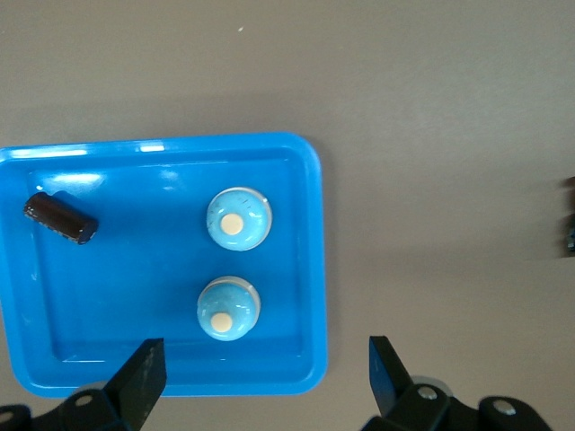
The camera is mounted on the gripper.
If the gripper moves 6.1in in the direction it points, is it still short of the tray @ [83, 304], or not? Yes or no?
yes

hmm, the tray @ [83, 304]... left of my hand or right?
left

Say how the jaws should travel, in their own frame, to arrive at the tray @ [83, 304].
left: 8.4in / down: 2.4in / forward: 8.3in

